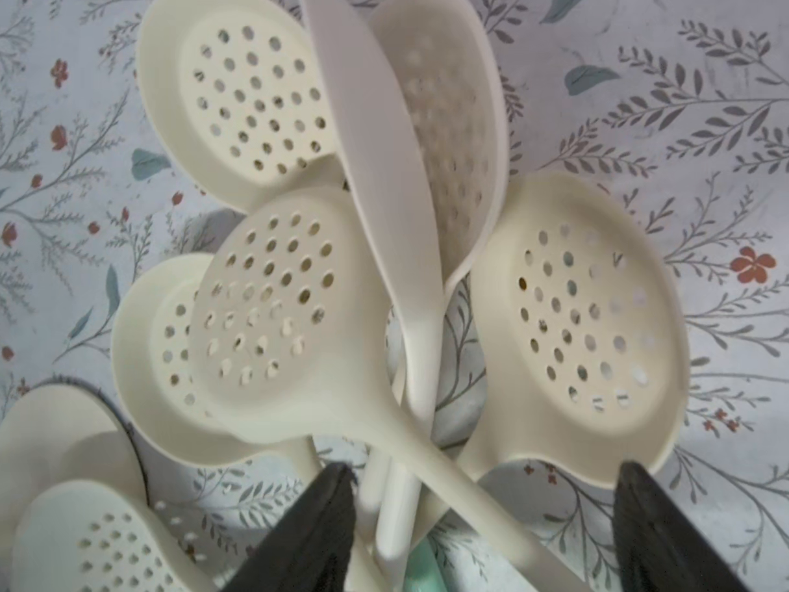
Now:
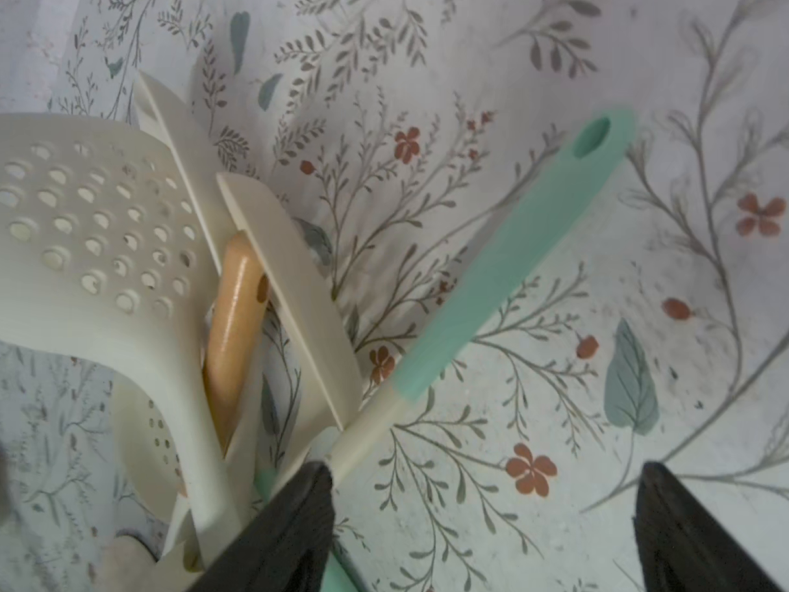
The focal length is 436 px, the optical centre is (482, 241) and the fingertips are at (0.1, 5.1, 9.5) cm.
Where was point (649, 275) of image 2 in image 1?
out of view
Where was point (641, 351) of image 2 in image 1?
out of view
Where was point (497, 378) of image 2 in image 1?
[736, 522]
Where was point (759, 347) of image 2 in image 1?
out of view
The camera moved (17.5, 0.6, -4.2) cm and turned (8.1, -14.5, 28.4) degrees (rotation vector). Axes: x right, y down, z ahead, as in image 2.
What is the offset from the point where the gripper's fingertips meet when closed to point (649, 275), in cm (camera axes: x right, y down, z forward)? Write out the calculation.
Match in image 1: out of view, so can't triangulate
Depth: about 13.8 cm
Right of the camera = (x - centre x) * depth / focal length = (649 - 482) * 13.8 / 436 = 5.3 cm
Down from the camera = (y - centre y) * depth / focal length = (275 - 241) * 13.8 / 436 = 1.1 cm
From the fingertips = (right, down, depth) - fingertips = (5.3, 1.1, 13.8) - (0.1, 5.1, 9.5) = (5.2, -4.0, 4.3) cm
If I closed now, would that point be between the fingertips? no
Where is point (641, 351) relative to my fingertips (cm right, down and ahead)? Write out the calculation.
Match in image 1: out of view, so can't triangulate
Depth: about 14.1 cm
Right of the camera: about 5.1 cm
Down from the camera: about 3.3 cm
From the fingertips = (right, down, depth) - fingertips = (5.1, 3.3, 14.1) - (0.1, 5.1, 9.5) = (5.0, -1.8, 4.6) cm
If I closed now, would that point be between the fingertips? no
